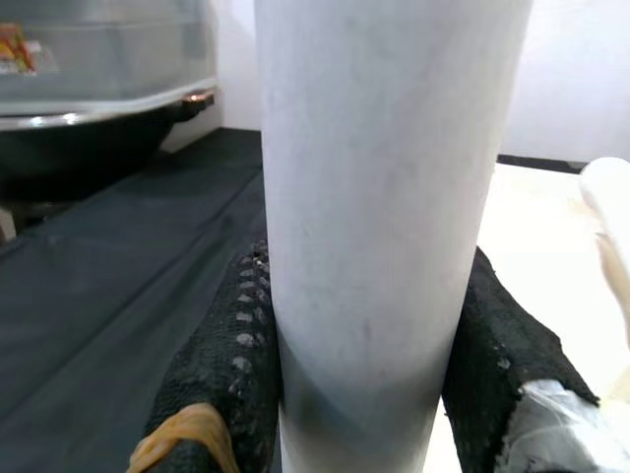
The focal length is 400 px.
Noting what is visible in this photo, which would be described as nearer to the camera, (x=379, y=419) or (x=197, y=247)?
(x=379, y=419)

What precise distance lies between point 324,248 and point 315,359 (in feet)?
0.06

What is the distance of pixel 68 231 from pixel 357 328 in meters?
0.41

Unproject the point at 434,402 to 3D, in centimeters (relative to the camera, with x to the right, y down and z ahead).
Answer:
(2.2, 3.1, 7.3)

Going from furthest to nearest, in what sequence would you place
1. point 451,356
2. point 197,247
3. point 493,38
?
point 197,247 → point 451,356 → point 493,38

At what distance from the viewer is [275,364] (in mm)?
68

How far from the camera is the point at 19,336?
0.27 m

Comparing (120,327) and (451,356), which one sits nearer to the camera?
(451,356)

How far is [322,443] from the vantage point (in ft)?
0.24

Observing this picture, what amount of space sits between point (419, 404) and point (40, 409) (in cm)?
24.1

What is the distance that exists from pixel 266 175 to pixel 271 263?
1.4cm

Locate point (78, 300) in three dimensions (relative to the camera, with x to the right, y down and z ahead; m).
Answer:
(-0.180, 0.052, 0.300)

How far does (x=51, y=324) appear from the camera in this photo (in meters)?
0.28

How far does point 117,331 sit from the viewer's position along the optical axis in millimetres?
275

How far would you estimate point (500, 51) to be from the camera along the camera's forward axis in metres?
0.05

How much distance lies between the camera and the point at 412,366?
0.201 feet

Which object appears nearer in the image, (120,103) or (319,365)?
(319,365)

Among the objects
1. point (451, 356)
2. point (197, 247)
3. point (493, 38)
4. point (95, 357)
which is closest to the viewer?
point (493, 38)

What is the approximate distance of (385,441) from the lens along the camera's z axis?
70mm

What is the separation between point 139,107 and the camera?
482 mm

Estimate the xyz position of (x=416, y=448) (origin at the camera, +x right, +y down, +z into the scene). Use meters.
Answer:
(0.020, 0.042, 0.077)

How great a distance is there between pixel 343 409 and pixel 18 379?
25.8 cm

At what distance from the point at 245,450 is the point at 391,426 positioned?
0.03m
